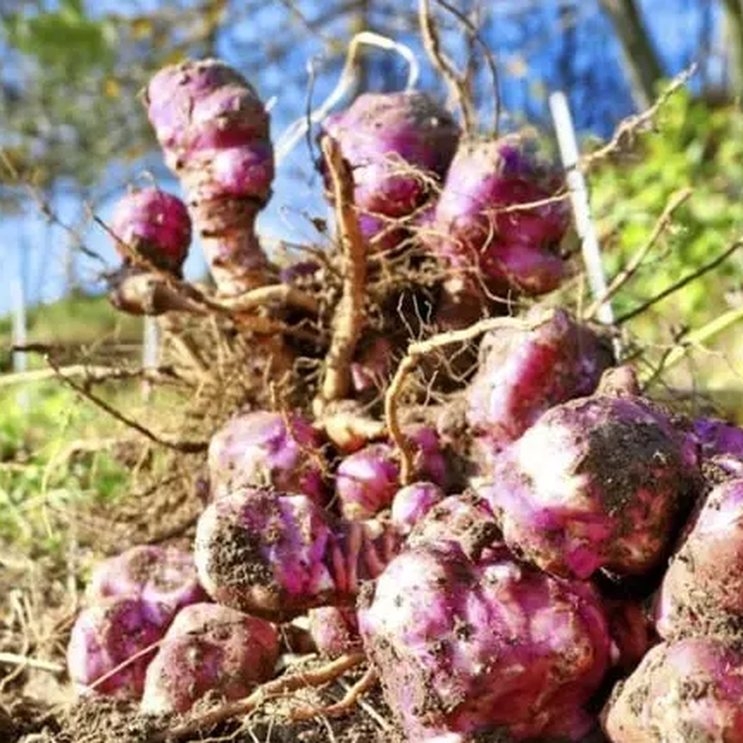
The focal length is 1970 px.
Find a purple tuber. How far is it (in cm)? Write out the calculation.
Pixel: (480, 649)
Edge pixels: (366, 597), (586, 700)
Span in pixels = √((586 − 366)² + (700 − 597)²) = 243 px
Real span ≈ 8.1 cm
Depth = focal length × real span / span in pixels = 1970 × 8.1 / 243 = 65.7 cm
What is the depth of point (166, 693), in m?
0.728
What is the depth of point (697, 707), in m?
0.618
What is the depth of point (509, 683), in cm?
65.4
